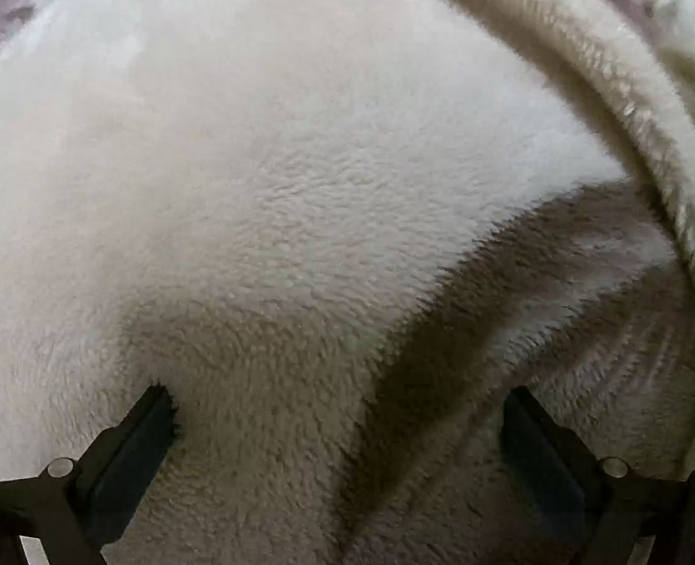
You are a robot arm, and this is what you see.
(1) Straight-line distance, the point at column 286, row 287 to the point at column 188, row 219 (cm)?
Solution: Approx. 4 cm
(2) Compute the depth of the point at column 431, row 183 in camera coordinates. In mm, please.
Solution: Approx. 108 mm
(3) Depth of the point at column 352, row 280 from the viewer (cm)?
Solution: Approx. 10 cm
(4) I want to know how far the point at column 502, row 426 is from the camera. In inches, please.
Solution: Approx. 4 in
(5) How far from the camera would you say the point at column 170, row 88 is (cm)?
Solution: Approx. 12 cm
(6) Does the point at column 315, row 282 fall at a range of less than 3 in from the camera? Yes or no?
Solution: No
